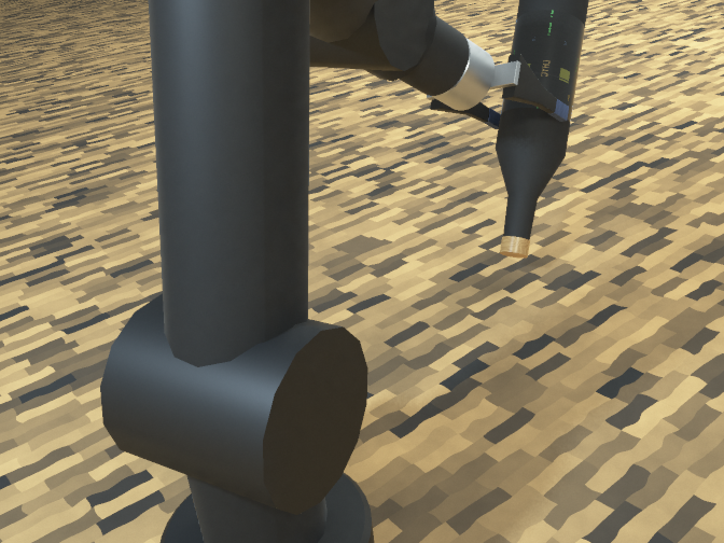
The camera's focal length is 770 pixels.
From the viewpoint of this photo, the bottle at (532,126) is 80cm away.
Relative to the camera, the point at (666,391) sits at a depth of 64cm.
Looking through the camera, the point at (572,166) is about 112cm away.
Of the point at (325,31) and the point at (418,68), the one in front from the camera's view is the point at (325,31).
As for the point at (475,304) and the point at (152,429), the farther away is the point at (475,304).
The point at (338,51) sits 62cm from the camera.
